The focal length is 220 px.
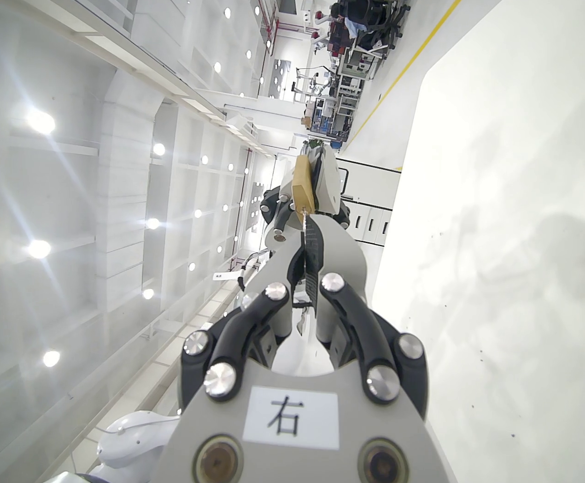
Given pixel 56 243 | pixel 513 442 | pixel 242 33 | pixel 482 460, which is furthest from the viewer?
pixel 242 33

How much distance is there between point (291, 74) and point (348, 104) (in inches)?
69.96

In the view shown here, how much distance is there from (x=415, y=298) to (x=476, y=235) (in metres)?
0.169

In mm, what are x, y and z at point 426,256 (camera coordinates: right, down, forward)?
(233, 26, 378)

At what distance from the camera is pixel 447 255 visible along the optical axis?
0.320 m

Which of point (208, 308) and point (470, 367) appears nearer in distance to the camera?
point (470, 367)

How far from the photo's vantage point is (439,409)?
289mm

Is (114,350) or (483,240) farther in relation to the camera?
(114,350)

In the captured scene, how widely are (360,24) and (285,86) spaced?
3.025m

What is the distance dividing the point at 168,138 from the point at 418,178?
14.068 feet

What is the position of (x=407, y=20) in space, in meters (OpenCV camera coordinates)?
(1.496, -2.854, 2.545)

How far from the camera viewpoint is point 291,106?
460.9 centimetres

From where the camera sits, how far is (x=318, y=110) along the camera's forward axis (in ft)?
17.502

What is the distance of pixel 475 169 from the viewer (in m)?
0.282

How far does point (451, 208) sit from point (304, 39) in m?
6.955

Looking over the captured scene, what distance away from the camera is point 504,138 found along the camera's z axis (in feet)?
0.779

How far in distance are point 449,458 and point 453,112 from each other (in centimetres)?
49.2

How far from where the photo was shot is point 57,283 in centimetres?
247.8

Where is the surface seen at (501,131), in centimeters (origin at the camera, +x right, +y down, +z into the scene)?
(25.1, -13.1, 24.2)

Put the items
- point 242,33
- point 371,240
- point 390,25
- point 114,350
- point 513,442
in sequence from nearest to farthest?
point 513,442 < point 371,240 < point 390,25 < point 114,350 < point 242,33

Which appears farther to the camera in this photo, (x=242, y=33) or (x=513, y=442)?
(x=242, y=33)

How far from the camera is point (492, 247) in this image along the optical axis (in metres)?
0.242

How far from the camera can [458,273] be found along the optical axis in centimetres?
29.3
